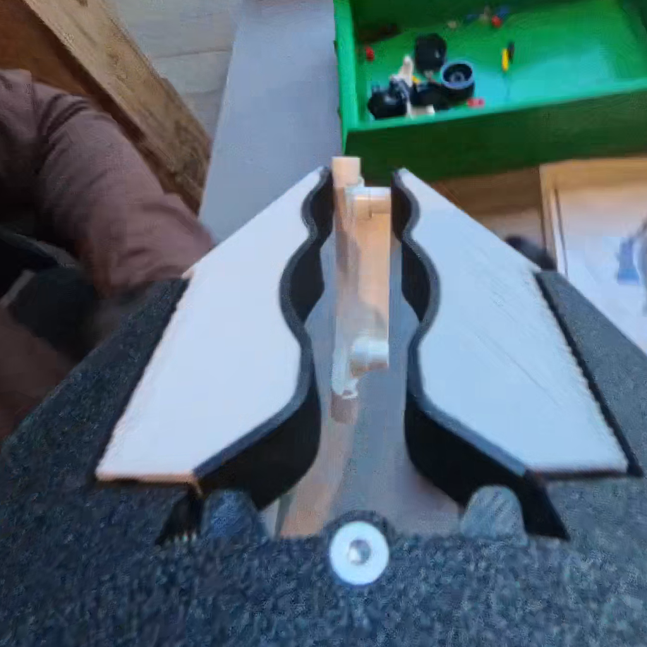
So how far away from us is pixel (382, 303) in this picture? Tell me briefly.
From the lens, pixel (382, 303) is about 0.149 m away.
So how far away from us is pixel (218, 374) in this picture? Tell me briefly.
From the lens, pixel (218, 374) is about 0.080 m away.
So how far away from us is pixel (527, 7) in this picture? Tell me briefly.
From the lens, pixel (527, 7) is about 0.432 m away.
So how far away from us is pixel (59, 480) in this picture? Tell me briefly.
From the lens, pixel (59, 480) is about 0.069 m away.
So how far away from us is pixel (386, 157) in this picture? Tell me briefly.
From the lens, pixel (386, 157) is about 0.362 m away.
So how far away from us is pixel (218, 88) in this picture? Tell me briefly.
From the lens, pixel (218, 88) is about 1.404 m away.
